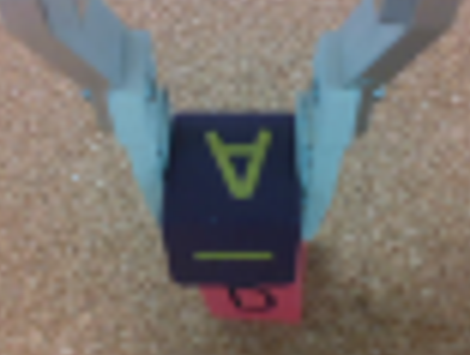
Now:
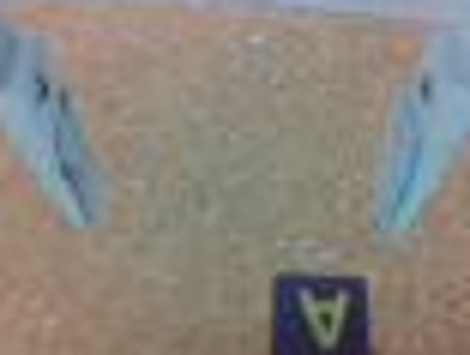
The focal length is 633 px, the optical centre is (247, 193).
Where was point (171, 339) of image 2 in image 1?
[96, 247]
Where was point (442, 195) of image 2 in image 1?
[409, 76]
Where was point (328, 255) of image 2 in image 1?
hidden
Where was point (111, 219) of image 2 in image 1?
[36, 124]
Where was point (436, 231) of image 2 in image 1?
[401, 115]
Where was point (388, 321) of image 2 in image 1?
[342, 215]
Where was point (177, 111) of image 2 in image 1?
[114, 7]
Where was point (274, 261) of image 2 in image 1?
hidden
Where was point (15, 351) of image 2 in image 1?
out of view
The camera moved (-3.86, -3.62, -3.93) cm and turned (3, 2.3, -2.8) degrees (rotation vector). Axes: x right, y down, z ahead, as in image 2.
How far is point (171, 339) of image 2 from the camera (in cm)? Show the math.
Match in image 1: (96, 247)
Lens distortion: small
Without the rotation = (96, 247) rotated by (-3, -2.3, 2.8) degrees = (65, 273)
Parallax in x = 65 - 171 = -106 px
Pixels from centre = 65 - 247 = -182 px
Depth = (focal length * move right - pixels from centre * move ahead) / parallax = (633 * (-3.86) - (-182) * (-3.93)) / (-106) = (-2443.38 - 715.26) / (-106) = -3158.64 / (-106) = 29.8 cm
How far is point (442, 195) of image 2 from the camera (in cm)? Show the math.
Match in image 1: (409, 76)
Lens distortion: small
Without the rotation = (409, 76) rotated by (-3, -2.3, 2.8) degrees = (386, 118)
Parallax in y = 118 - 195 = -77 px
Pixels from centre = 118 - 193 = -75 px
Depth = (focal length * move down - pixels from centre * move ahead) / parallax = (633 * (-3.62) - (-75) * (-3.93)) / (-77) = (-2291.46 - 294.75) / (-77) = -2586.21 / (-77) = 33.6 cm
